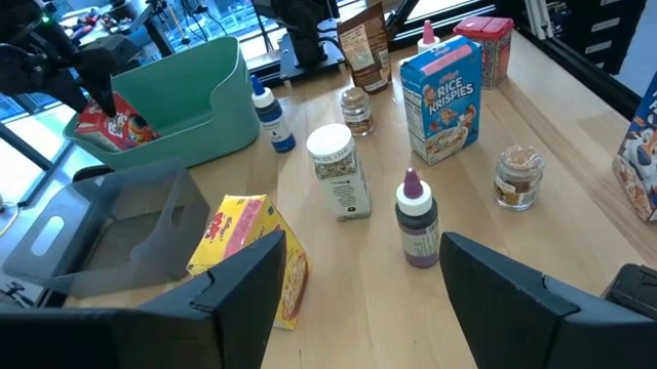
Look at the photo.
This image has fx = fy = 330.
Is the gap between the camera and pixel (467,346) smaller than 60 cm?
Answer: Yes
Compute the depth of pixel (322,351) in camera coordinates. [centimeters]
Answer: 29.8 cm
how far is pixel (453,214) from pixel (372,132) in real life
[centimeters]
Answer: 18.2 cm
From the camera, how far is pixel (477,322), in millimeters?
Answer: 83 mm
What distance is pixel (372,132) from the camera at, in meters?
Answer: 0.483 m
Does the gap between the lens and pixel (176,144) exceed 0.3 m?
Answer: Yes
